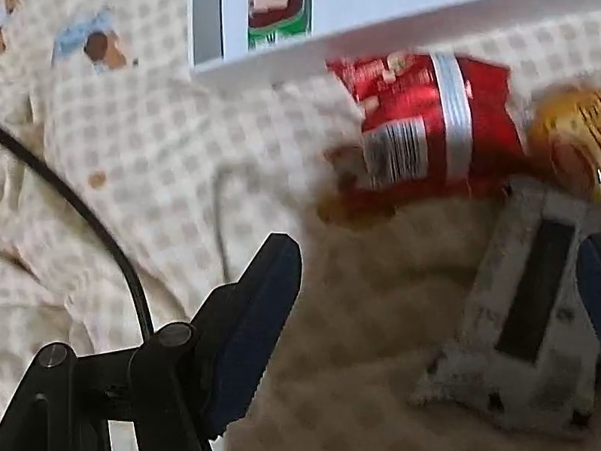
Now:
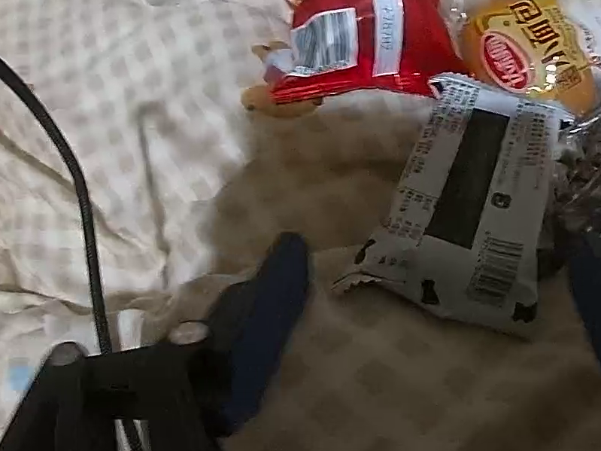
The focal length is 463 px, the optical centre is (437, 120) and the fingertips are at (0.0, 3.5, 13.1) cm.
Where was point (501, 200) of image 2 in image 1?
[565, 315]
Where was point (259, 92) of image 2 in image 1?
[333, 205]
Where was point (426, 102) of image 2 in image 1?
[496, 208]
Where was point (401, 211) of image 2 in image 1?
[472, 327]
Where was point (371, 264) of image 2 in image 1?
[444, 379]
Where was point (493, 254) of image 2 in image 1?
[555, 369]
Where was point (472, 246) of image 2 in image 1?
[537, 361]
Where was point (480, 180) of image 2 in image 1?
[546, 296]
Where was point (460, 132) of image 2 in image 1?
[528, 244]
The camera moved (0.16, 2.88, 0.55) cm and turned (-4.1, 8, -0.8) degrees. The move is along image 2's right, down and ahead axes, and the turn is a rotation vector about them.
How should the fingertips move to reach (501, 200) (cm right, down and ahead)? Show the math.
In image 1: (565, 315)
Lens distortion: too large to triangulate
Estimated depth ≈ 14.2 cm
Right of the camera = (x - centre x) · depth / focal length = (501 - 437) · 14.2 / 463 = 2.0 cm
Down from the camera = (y - centre y) · depth / focal length = (200 - 120) · 14.2 / 463 = 2.5 cm
From the fingertips = (right, down, depth) - fingertips = (2.0, 2.5, 14.2) - (0.0, 3.5, 13.1) = (2.0, -1.0, 1.1) cm
Between the fingers? maybe
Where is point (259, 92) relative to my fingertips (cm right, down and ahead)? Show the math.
In image 1: (333, 205)
Lens distortion: small
With the camera's turn undone = (333, 205) rotated by (4.1, -8, 0.8) degrees = (263, 172)
Parallax in y = 172 - 92 = 80 px
Pixels from centre = 172 - 120 = 52 px
Depth = (focal length · move down - pixels from centre · move ahead) / parallax = (463 · 2.88 - 52 · 0.55) / 80 = (1333.44 - 28.6) / 80 = 1304.84 / 80 = 16.3 cm
Right of the camera ≈ -6.6 cm
Down from the camera ≈ -1.0 cm
From the fingertips = (right, down, depth) - fingertips = (-6.6, -1.0, 16.3) - (0.0, 3.5, 13.1) = (-6.6, -4.5, 3.2) cm
Between the fingers? no
